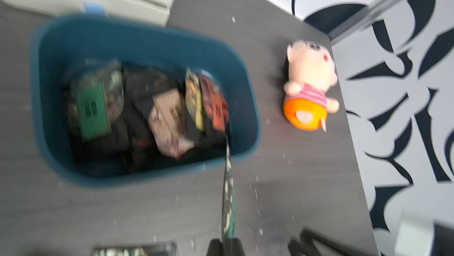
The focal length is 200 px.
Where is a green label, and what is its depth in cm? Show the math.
Location: (90, 97)
Endpoints: (88, 87), (97, 137)
Size in the image = sqrt((97 - 88)^2 + (137 - 87)^2) = 51 px
Actual size: about 5.1 cm
Distance = focal length * actual size / size in the image = 200 * 5.1 / 51 = 20.0 cm
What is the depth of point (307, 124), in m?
0.391
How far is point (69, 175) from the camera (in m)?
0.159
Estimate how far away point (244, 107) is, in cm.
30.8
